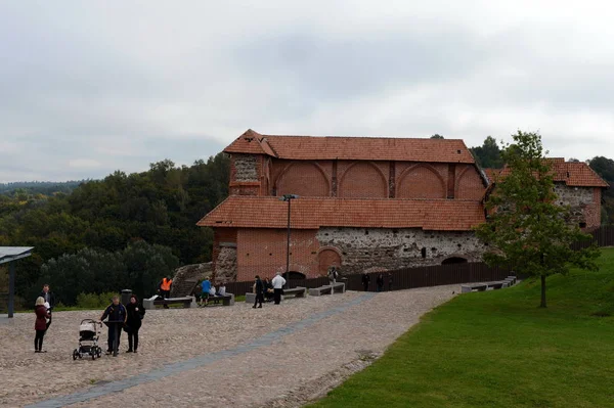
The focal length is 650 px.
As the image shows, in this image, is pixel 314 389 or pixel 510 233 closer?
pixel 314 389

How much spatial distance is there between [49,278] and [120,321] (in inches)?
1927

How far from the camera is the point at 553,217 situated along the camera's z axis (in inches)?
880

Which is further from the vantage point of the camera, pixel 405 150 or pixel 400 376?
pixel 405 150

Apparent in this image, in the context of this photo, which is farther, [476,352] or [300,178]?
[300,178]

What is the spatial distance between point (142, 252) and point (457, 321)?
5064cm

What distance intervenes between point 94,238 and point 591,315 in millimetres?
62280

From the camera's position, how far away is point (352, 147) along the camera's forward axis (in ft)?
149

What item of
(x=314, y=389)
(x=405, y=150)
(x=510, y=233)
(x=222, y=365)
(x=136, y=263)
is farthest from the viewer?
(x=136, y=263)

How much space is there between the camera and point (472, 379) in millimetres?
11180

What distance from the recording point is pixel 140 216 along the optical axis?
3145 inches

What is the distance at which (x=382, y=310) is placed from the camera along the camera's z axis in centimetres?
2245

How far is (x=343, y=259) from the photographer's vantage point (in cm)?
3750

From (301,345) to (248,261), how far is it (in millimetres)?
22333

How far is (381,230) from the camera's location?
124ft

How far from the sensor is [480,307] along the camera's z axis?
2262 centimetres

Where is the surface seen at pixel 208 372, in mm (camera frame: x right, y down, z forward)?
(-1751, 2993, 11578)

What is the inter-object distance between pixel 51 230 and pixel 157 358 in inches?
2740

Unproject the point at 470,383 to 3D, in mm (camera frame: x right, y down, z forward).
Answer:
(2733, 3016, 10938)

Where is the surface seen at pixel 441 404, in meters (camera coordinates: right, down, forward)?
(1.98, 2.95, 9.61)

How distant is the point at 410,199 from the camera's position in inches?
1542

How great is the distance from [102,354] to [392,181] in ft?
109

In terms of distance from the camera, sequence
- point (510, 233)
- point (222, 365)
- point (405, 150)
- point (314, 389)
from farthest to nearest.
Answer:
point (405, 150) > point (510, 233) > point (222, 365) > point (314, 389)
